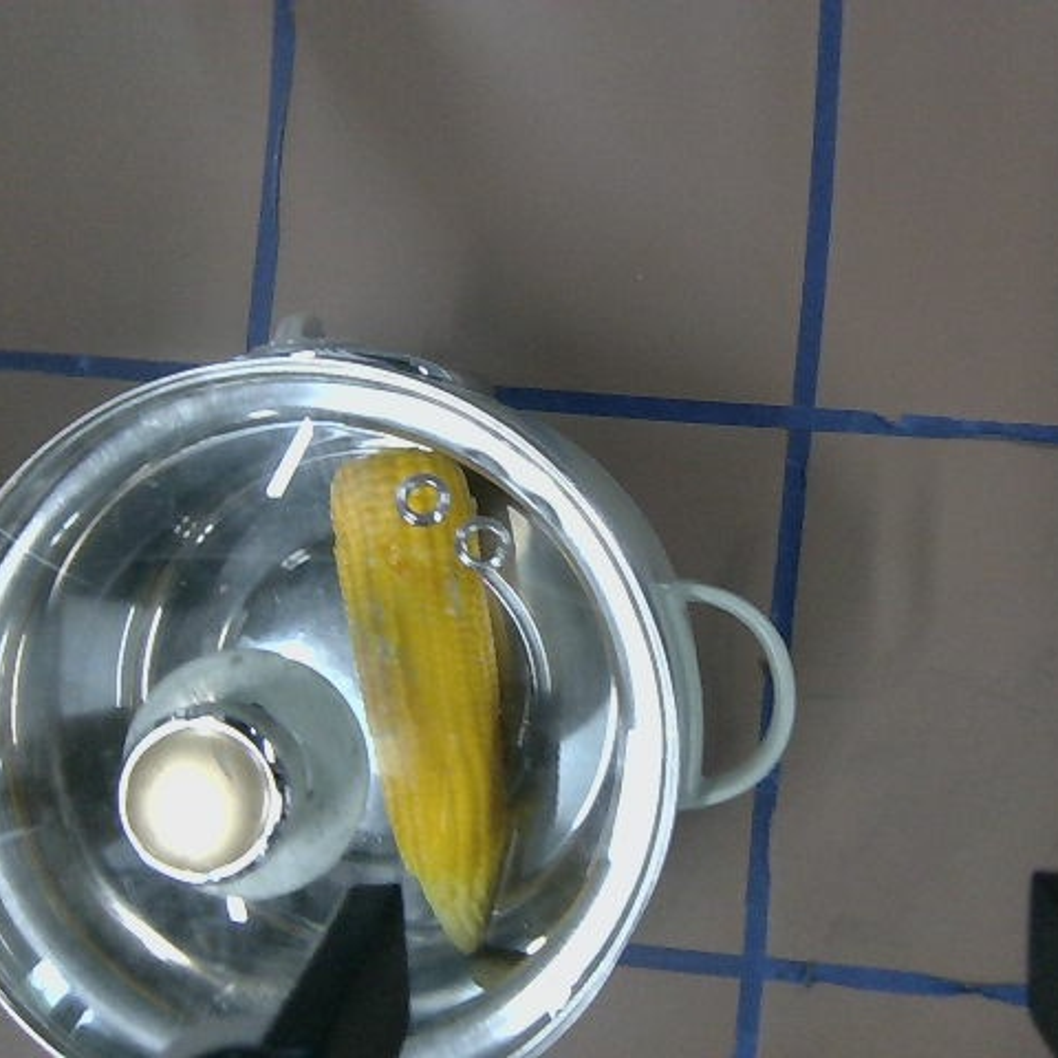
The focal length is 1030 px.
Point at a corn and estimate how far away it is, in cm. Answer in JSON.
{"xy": [417, 607], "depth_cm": 35.5}
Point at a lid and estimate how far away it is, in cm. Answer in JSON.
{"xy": [173, 726], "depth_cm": 25.8}
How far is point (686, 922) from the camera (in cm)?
44.4
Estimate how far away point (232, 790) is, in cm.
25.5
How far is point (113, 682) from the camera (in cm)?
38.0
